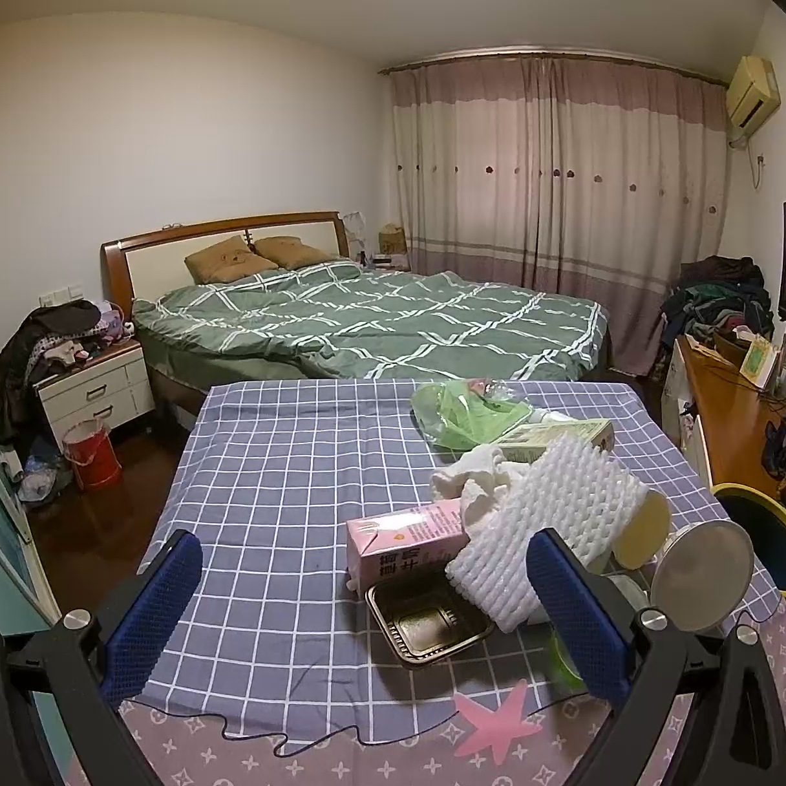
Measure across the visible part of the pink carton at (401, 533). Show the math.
Actual size ~ 4.3 cm
Edges: (397, 511), (410, 570)
Size in pixels = sqrt((410 - 397)**2 + (570 - 511)**2) = 60 px
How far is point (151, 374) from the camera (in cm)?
182.3
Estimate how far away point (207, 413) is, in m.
0.519
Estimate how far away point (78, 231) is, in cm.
155.8
